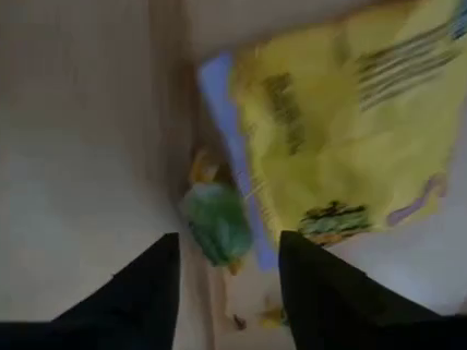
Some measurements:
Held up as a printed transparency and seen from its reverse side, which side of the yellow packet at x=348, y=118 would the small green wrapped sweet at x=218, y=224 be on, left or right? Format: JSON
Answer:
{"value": "right"}
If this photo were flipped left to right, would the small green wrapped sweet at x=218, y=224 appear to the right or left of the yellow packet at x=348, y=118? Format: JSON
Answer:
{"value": "right"}
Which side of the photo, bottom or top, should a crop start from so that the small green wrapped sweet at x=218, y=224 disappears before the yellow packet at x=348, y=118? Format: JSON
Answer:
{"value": "bottom"}
